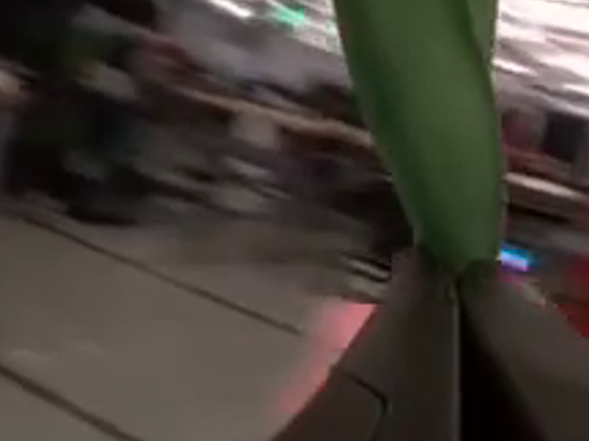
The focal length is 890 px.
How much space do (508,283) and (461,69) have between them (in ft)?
0.091

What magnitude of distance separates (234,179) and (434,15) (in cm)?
552.1

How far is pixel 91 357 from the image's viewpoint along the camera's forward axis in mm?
3455

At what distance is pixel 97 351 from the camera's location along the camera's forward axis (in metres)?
3.535

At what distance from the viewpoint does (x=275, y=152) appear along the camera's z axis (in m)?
5.607

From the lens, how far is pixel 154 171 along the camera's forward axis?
556.0cm

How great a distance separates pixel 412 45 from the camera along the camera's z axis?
106mm

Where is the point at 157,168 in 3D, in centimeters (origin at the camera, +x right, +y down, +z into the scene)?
(-82.8, -32.9, 555.9)

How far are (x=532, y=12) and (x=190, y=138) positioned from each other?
2.204m

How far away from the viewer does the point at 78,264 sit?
468.8 cm

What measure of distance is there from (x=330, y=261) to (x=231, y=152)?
3.069 feet

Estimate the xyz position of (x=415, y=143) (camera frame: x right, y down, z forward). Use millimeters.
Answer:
(15, -9, 108)

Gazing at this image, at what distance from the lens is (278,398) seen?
3.532m

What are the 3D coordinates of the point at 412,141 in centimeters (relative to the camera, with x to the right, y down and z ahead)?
(1.5, -1.0, 10.8)

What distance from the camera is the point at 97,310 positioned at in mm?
4021

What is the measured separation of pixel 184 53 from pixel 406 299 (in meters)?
5.526

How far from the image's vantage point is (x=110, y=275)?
4600mm
